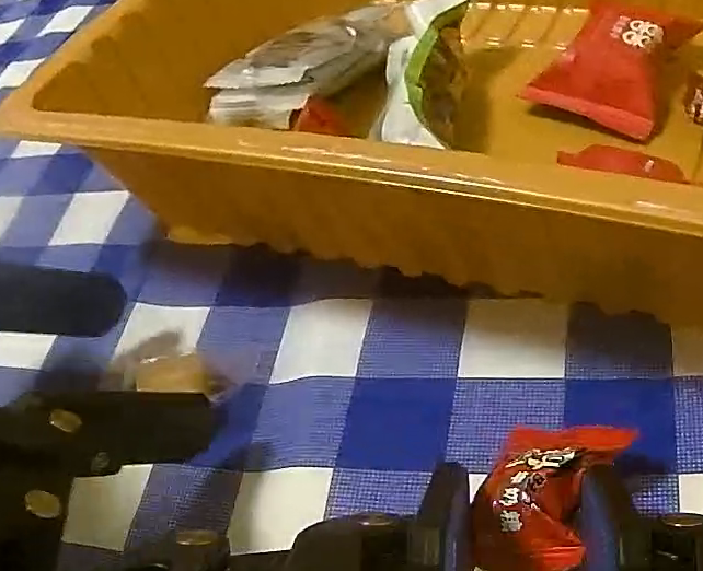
Q1. From this vantage point, how far off is the spot at pixel (110,346) in cm? A rough figure will do.
A1. 25 centimetres.

Q2. Depth of the spot at pixel (356,201) from the viewer in cm? A rough figure will do.
A2. 21 centimetres.

Q3. Measure the spot at pixel (106,288) to the spot at pixel (592,60), straight line. Give it in cm. A rough figure will do.
A3. 17 centimetres.

Q4. the spot at pixel (208,366) vs the spot at pixel (110,418), which is further away
A4. The spot at pixel (208,366).

Q5. How much distance separates the camera from the spot at pixel (106,288) in cm? A rough figure will do.
A5. 23 centimetres.

Q6. Does the gap between the lens and the spot at pixel (71,231) exceed 56 centimetres? True or false?
A6. False.

Q7. What's the depth of the spot at pixel (592,60) in this frame in cm? A rough figure will do.
A7. 26 centimetres.

Q8. If you stretched a string from the spot at pixel (356,201) straight to the spot at pixel (110,346), how long would it be in cm? A rough figure will do.
A8. 10 centimetres.

